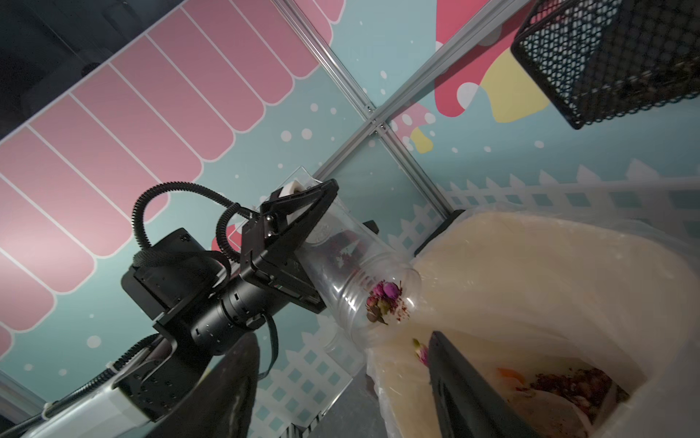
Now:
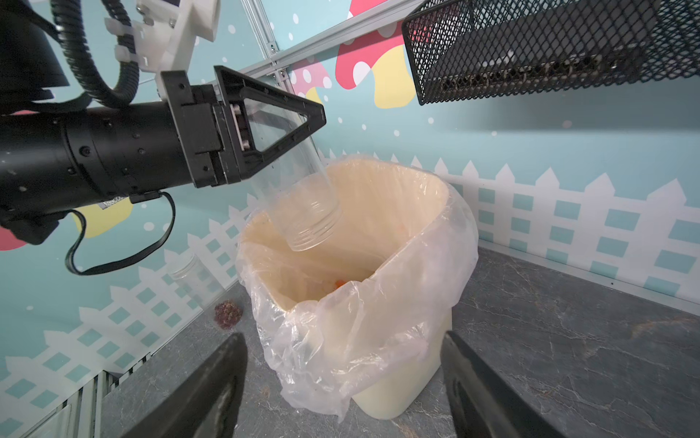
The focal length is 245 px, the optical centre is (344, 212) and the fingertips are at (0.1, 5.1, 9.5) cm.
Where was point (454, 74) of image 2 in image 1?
[639, 72]
